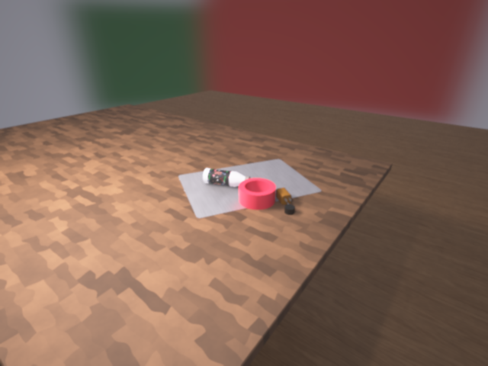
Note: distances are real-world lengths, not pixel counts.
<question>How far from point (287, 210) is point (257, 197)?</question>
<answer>About 92 mm.</answer>
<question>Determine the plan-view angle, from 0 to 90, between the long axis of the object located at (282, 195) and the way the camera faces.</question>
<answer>About 16 degrees.</answer>
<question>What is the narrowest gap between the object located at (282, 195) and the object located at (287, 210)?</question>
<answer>About 10 mm.</answer>
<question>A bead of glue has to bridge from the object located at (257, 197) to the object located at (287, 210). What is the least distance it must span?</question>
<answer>About 43 mm.</answer>
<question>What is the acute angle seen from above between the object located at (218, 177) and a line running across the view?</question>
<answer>About 16 degrees.</answer>
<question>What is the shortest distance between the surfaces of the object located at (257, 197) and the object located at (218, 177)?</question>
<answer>About 14 mm.</answer>
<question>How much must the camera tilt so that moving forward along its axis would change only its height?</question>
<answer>About 63 degrees.</answer>
